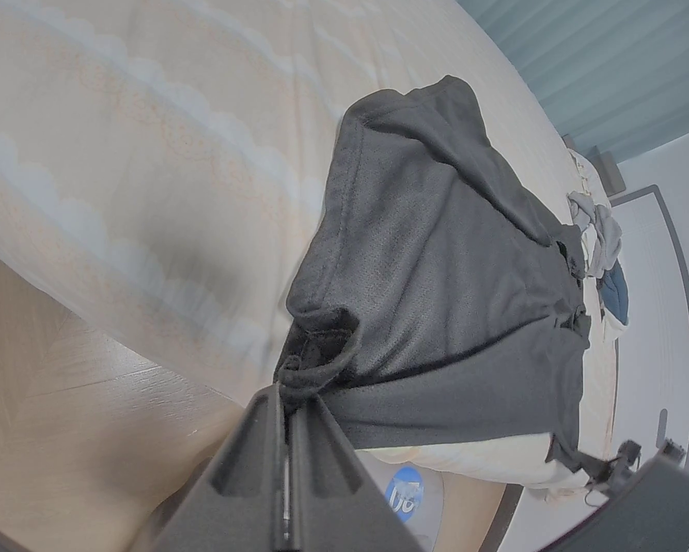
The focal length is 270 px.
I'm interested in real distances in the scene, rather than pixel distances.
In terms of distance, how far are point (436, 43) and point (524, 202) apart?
0.27m

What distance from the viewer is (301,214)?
0.12 m

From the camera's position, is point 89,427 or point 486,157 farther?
point 89,427

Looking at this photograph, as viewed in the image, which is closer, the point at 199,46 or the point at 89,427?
the point at 199,46

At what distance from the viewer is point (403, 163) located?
17.3 cm

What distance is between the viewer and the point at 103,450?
31.5cm

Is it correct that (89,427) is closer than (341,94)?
No

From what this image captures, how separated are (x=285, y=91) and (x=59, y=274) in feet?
0.49

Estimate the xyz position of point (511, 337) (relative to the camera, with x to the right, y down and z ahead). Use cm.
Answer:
(15.4, 5.6, 23.2)

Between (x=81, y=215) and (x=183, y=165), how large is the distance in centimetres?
4.7

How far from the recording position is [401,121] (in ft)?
0.57

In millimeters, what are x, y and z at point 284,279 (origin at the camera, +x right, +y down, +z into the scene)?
(-26, 2, 115)

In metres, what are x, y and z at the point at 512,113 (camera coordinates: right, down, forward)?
(0.367, -0.320, 0.471)

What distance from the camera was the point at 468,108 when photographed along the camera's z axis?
0.846 ft

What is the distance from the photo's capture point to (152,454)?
0.39 meters

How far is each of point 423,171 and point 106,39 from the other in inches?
8.50

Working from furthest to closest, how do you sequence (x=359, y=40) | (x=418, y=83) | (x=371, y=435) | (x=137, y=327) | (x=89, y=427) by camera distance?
(x=89, y=427)
(x=418, y=83)
(x=359, y=40)
(x=371, y=435)
(x=137, y=327)

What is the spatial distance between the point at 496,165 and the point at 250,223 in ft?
0.98

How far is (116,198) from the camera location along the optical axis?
77mm

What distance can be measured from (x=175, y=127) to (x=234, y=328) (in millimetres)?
94

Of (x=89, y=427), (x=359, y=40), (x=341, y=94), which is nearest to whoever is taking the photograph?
(x=341, y=94)

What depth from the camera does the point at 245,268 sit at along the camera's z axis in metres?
0.11

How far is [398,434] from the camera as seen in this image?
146mm
